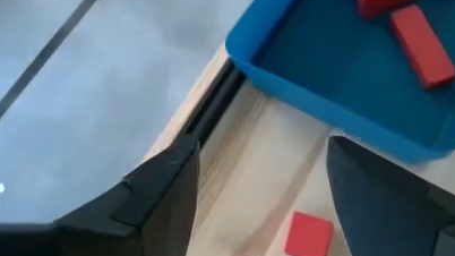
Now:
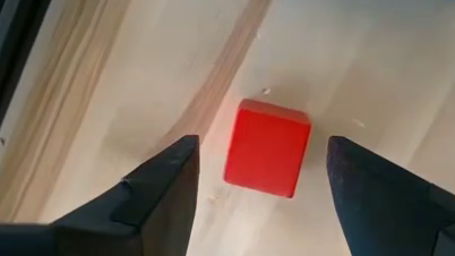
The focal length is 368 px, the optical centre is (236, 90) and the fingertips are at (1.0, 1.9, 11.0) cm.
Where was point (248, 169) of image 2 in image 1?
[298, 246]
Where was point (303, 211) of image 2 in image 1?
out of view
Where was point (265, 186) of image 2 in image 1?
out of view
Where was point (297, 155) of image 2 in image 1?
[325, 239]
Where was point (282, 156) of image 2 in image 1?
[317, 239]
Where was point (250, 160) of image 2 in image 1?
[299, 241]
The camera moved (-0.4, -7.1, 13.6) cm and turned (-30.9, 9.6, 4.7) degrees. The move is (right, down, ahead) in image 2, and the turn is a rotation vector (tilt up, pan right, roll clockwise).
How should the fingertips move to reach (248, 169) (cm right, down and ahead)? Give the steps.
Same point in image 1: (298, 246)
Lens distortion: small
Without the rotation = (298, 246) rotated by (30.9, -9.6, -4.7) degrees = (236, 35)
Parallax in y = 35 - 169 = -134 px
Pixels from centre = 35 - 90 = -55 px
Depth = (focal length * move down - pixels from centre * move ahead) / parallax = (368 * (-7.1) - (-55) * 13.6) / (-134) = (-2612.8 - (-748)) / (-134) = -1864.8 / (-134) = 13.9 cm
Right of the camera = (x - centre x) * depth / focal length = (248 - 236) * 13.9 / 368 = 0.5 cm
Down from the camera = (y - centre y) * depth / focal length = (169 - 90) * 13.9 / 368 = 3.0 cm
From the fingertips = (right, down, depth) - fingertips = (0.5, 3.0, 13.9) - (1.0, 1.9, 11.0) = (-0.5, 1.1, 2.9) cm
Would closing now pinch that exact spot? no
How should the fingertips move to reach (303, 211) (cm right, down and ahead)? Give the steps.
Same point in image 1: out of view, so can't triangulate
Estimated depth: about 17.0 cm
Right of the camera = (x - centre x) * depth / focal length = (303 - 236) * 17.0 / 368 = 3.1 cm
Down from the camera = (y - centre y) * depth / focal length = (211 - 90) * 17.0 / 368 = 5.6 cm
From the fingertips = (right, down, depth) - fingertips = (3.1, 5.6, 17.0) - (1.0, 1.9, 11.0) = (2.1, 3.7, 6.0) cm
Would closing now pinch that exact spot? no
